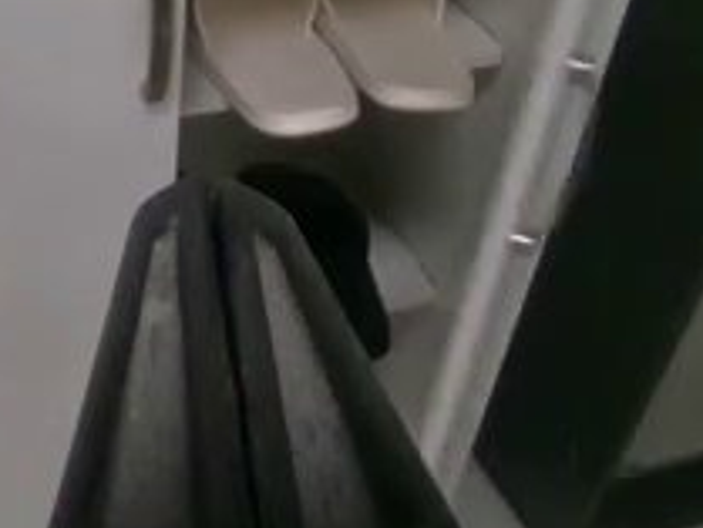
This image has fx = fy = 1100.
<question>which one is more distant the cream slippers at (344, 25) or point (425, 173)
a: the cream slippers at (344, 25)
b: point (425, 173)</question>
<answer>b</answer>
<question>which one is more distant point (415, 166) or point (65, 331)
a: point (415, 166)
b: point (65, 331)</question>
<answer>a</answer>
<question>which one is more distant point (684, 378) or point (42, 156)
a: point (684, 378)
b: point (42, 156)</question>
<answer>a</answer>
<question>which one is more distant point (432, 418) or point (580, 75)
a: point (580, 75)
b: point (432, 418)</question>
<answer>b</answer>
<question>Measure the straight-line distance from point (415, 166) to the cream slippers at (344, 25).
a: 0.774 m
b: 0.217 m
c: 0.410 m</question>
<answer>b</answer>
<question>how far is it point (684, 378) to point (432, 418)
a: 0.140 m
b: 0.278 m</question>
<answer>b</answer>
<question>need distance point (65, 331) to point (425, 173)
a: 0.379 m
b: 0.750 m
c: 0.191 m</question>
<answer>a</answer>
